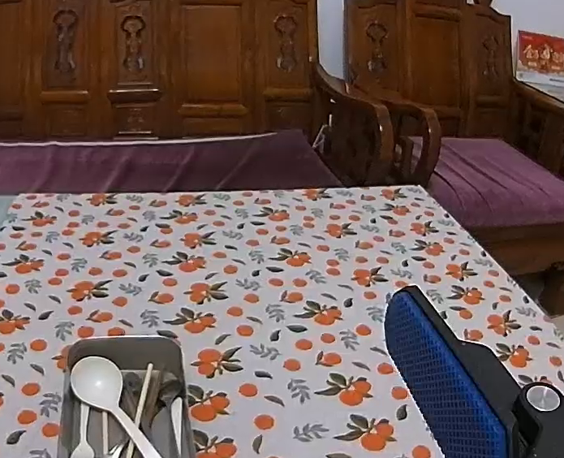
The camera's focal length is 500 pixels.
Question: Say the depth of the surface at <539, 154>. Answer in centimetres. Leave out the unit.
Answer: 159.5

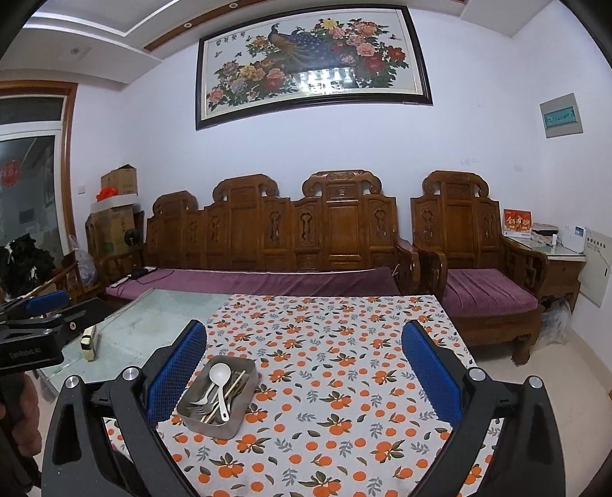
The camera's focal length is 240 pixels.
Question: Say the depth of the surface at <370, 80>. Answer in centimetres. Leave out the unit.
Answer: 134.3

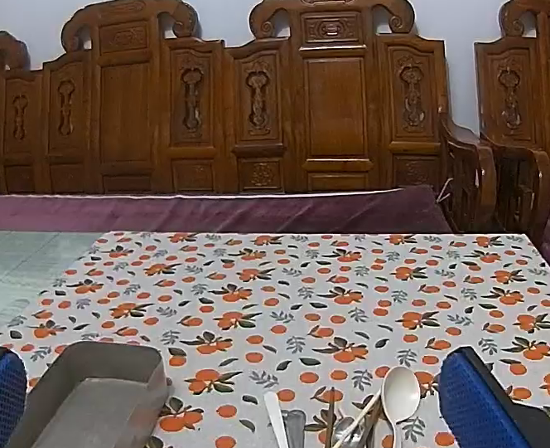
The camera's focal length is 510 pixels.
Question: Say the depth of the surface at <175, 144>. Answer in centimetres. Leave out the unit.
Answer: 164.9

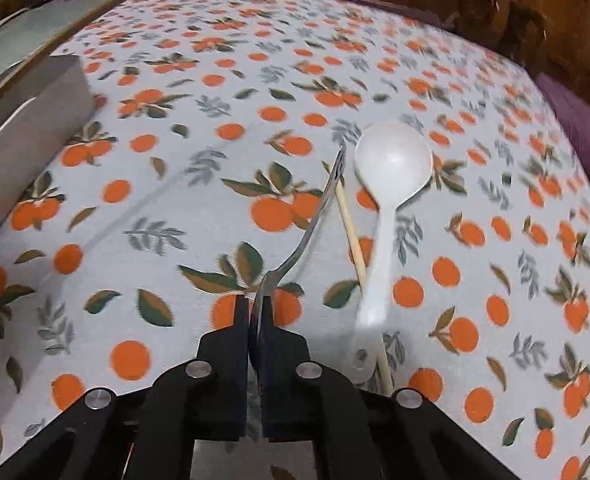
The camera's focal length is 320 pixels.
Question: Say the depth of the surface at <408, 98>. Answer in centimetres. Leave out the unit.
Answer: 28.9

